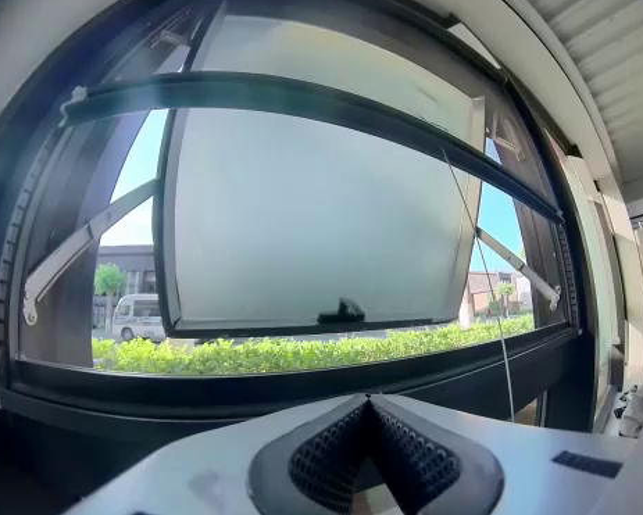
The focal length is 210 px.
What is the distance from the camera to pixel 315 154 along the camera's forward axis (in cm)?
46.3

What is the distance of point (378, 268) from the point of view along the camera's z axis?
0.522 metres

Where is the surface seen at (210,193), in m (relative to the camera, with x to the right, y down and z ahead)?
(-0.230, -0.135, 0.425)

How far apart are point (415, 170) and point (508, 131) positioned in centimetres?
31.9

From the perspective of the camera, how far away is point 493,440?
3.6cm

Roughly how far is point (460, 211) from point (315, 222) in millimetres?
447

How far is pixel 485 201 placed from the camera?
51.2cm

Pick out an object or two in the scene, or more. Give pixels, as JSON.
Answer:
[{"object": "thin pull cord", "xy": [485, 260]}]

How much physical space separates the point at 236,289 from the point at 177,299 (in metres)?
0.133

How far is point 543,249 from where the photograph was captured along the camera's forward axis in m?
0.330

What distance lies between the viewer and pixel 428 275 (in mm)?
559

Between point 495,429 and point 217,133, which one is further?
point 217,133

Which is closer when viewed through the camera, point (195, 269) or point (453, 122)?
point (195, 269)

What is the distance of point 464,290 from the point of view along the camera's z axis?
1.807 feet

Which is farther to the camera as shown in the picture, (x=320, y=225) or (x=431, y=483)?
(x=320, y=225)

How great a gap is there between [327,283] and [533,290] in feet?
1.699

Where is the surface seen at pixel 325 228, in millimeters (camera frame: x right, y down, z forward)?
(9, -67, 485)

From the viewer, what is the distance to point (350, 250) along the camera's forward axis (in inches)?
19.77
